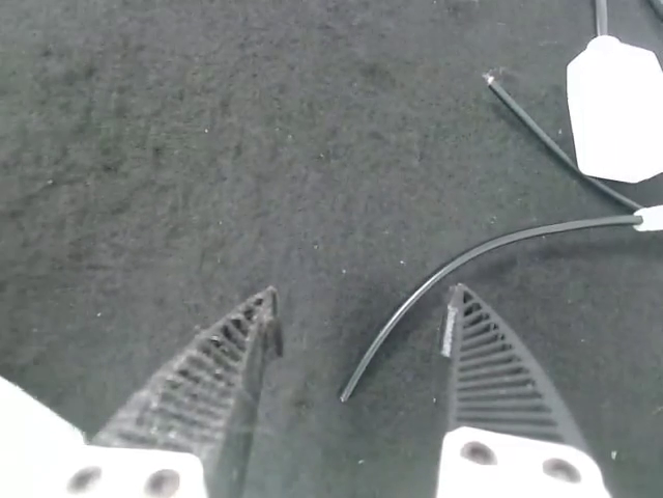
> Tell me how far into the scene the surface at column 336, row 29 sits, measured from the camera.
about 19.0 centimeters
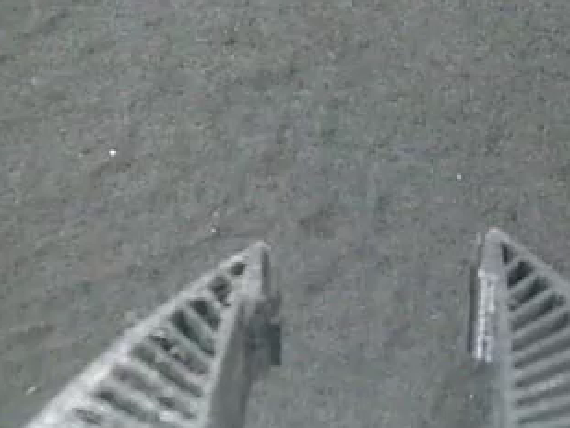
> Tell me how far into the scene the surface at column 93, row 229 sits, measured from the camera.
about 19.8 centimeters
